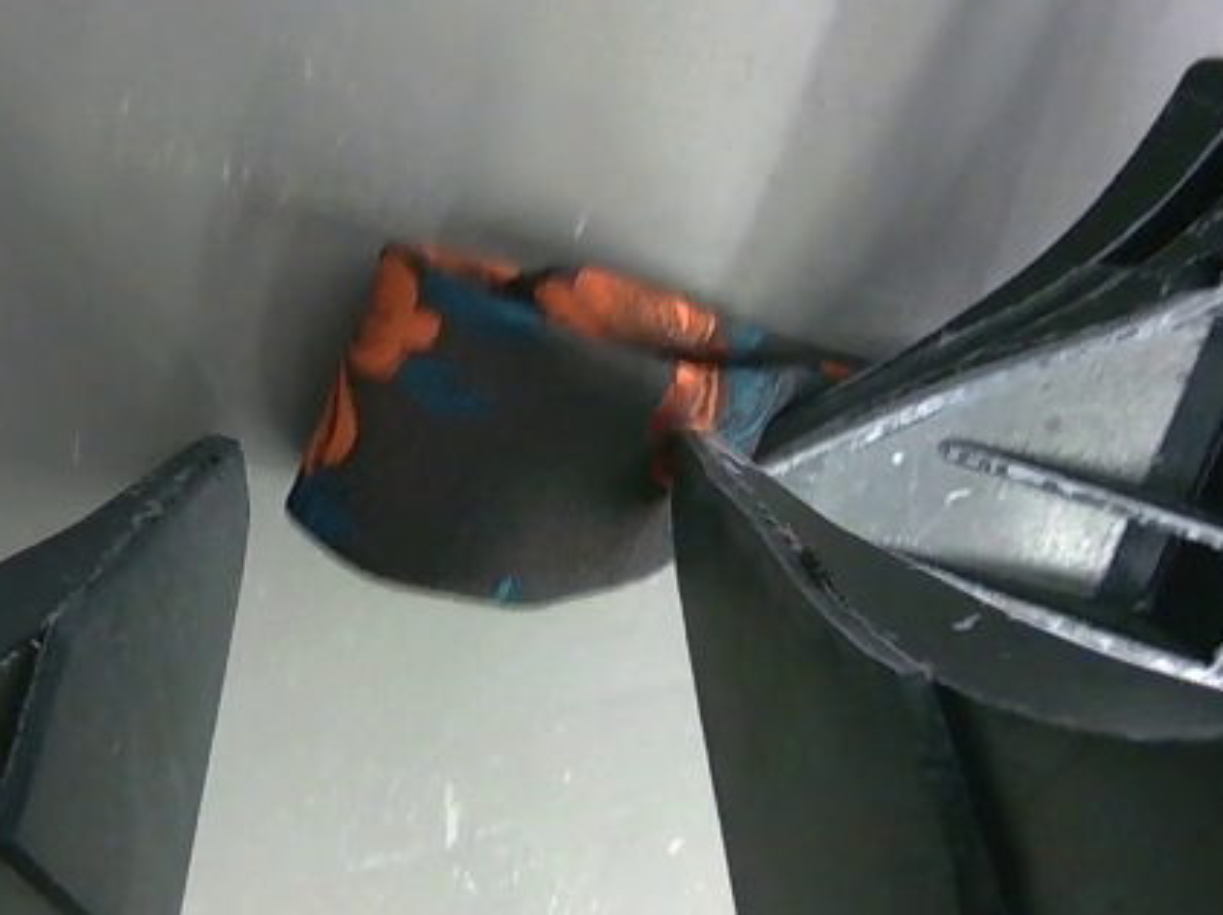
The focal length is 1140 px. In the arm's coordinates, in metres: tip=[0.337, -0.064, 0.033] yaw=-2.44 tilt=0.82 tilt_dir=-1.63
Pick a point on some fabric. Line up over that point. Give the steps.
Fabric: at (509, 402)
Going straight down, the gripper lands at: (452, 461)
Error right in the image ≈ 0.003 m
Error up in the image ≈ 0.010 m
Image right, in the arm's axes = (cos(yaw), sin(yaw)) = (cos(-2.44), sin(-2.44)) = (-0.764, -0.645)
Image up, in the arm's axes = (-sin(yaw), cos(yaw)) = (0.645, -0.764)
Move = error right * image right + error up * image up = 0.003 * (-0.764, -0.645) + 0.010 * (0.645, -0.764) = (0.004, -0.010) m
Goal = tip + move = (0.337, -0.064) + (0.004, -0.010) = (0.341, -0.074) m
Distance to move = sqrt(0.004^2 + (-0.010)^2) = 0.011 m
Lined up before moving (within 0.02 m)? 0.011 < 0.02, so yes
